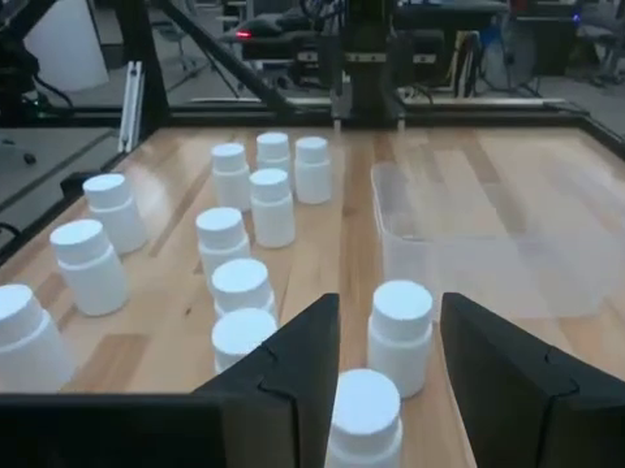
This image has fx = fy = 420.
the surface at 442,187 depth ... 51.9 centimeters
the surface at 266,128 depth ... 73.6 centimeters
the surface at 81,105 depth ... 78.7 centimeters
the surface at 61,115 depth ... 78.1 centimeters
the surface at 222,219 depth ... 33.8 centimeters
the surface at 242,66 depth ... 70.4 centimeters
